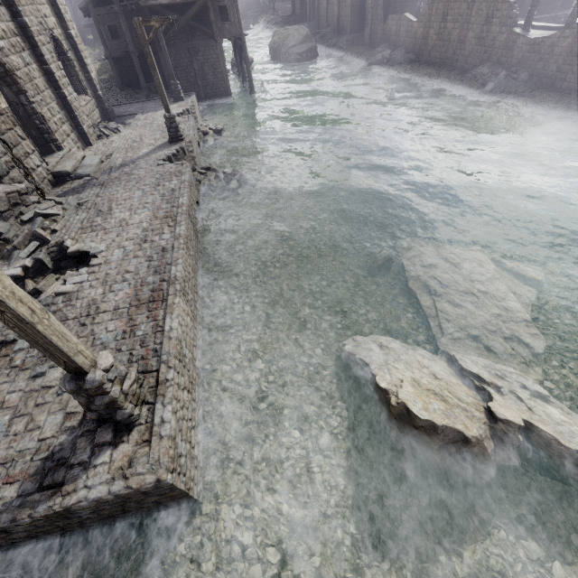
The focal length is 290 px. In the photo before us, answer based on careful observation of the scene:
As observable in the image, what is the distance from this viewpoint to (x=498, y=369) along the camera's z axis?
6594mm

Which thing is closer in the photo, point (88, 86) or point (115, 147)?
point (115, 147)

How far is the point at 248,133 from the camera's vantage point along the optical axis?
21266mm

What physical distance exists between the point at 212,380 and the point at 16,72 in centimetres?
1523

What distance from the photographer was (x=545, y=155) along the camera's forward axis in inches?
590

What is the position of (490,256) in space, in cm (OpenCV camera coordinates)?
(686, -109, 983)

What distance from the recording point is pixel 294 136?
66.8 feet

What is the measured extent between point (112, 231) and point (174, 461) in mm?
7846

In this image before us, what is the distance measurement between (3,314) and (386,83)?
34235 mm

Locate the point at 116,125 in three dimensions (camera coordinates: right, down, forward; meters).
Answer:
(-10.59, -10.03, 17.78)

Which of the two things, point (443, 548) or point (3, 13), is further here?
point (3, 13)

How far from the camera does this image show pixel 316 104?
1024 inches

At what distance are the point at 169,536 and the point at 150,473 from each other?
1.82 m

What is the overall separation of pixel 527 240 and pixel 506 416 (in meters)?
8.38

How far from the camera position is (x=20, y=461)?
4.71 meters

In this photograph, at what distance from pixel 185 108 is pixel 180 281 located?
18.6 meters

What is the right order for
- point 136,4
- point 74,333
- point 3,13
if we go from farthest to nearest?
point 136,4 > point 3,13 > point 74,333

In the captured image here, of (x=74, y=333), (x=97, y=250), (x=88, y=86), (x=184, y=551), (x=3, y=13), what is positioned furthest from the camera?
(x=88, y=86)

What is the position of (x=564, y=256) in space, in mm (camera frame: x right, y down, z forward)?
(9486, -1137, 9969)

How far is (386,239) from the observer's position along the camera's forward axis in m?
11.4

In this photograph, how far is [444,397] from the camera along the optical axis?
224 inches

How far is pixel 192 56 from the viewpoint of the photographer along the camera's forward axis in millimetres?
25219

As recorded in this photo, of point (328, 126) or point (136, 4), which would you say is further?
point (136, 4)
